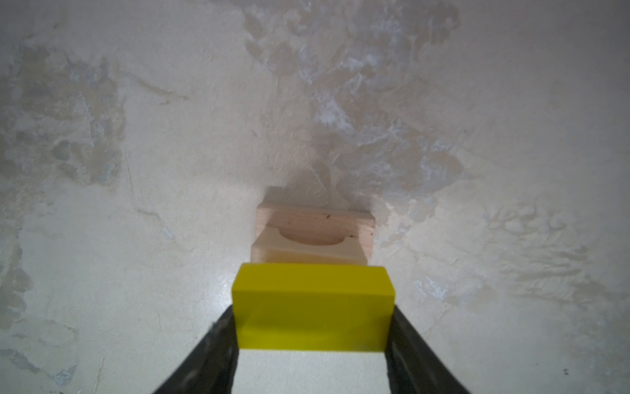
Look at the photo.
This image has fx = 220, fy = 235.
**Question:** Next, the distance between the yellow bar at (312, 299) and the spot at pixel (412, 280).
(A) 10.8 cm
(B) 17.6 cm
**Answer:** A

**Question:** how far away is the yellow bar at (312, 299) from the camera in this shot
(A) 17.5 cm
(B) 8.0 cm
(C) 38.5 cm
(D) 84.7 cm
**Answer:** B

**Question:** does the spot at pixel (279, 374) exceed 30 cm in distance from the camera
(A) No
(B) Yes
**Answer:** A

**Question:** I want to know how far the spot at pixel (53, 317) is from the camera.
(A) 12.6 cm
(B) 35.3 cm
(C) 17.7 cm
(D) 25.0 cm
**Answer:** C

**Question:** What's the z-distance of the spot at pixel (245, 104) from the camera?
(A) 14.4 cm
(B) 75.2 cm
(C) 43.3 cm
(D) 24.9 cm
**Answer:** A

